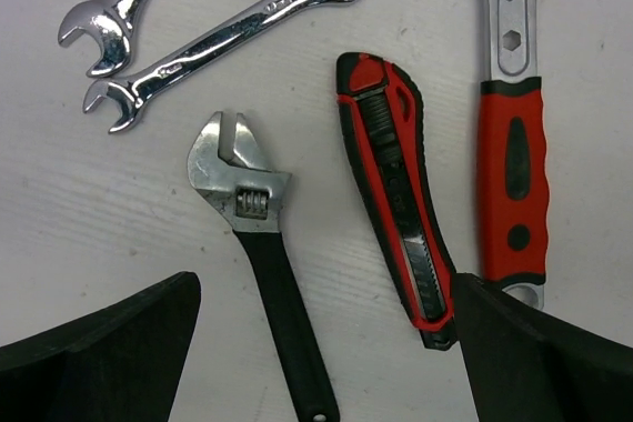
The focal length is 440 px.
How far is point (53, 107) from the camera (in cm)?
20.4
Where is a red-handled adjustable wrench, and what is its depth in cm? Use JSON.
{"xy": [512, 173], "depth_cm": 21.5}
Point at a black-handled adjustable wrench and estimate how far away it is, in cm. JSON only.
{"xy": [260, 268], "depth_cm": 22.4}
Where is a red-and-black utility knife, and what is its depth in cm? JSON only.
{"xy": [394, 196], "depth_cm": 21.3}
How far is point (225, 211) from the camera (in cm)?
21.4
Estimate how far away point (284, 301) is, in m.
0.230
